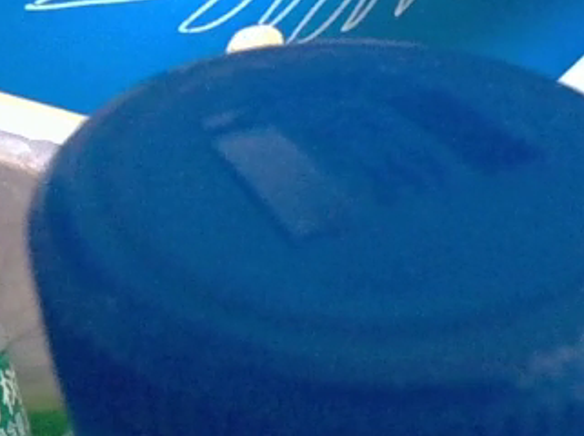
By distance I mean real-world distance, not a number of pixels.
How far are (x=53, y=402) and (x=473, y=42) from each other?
37.9cm

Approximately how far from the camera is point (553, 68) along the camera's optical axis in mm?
517

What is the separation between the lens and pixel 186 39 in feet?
1.38

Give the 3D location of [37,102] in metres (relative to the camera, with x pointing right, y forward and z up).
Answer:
(-0.149, 0.427, 0.068)

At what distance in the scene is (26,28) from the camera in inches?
15.31

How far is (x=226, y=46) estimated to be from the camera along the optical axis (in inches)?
16.99

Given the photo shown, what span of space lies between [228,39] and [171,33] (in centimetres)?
3.3

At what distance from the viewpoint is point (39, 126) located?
0.44 m

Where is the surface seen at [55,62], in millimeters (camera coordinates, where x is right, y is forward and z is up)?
(-133, 409, 87)

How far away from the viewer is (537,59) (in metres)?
0.51

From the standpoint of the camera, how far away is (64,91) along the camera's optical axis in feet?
1.40

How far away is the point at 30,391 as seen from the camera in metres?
0.19

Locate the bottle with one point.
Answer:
(359, 336)
